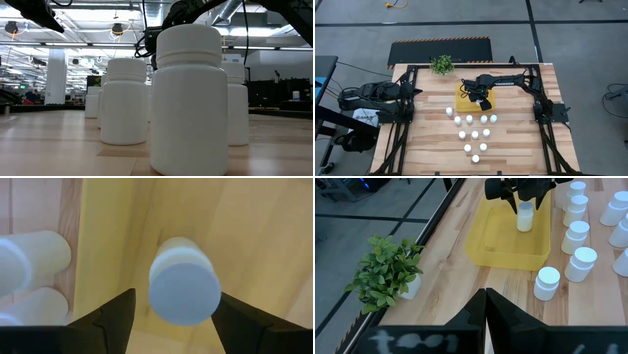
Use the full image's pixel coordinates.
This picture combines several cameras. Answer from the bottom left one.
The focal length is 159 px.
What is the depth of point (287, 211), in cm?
12.7
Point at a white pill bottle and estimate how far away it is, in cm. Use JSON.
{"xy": [183, 293], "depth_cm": 7.7}
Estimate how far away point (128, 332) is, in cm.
8.9
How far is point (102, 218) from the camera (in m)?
0.09
